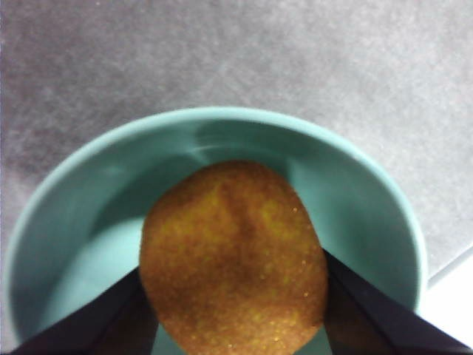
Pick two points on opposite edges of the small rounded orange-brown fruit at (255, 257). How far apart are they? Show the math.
Real span ≈ 5.1 cm
Edges: (140, 257), (324, 257)
Span in the image = 324 - 140 = 184 px
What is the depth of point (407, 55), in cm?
13.5
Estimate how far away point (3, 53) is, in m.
0.13
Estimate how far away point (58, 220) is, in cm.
10.4
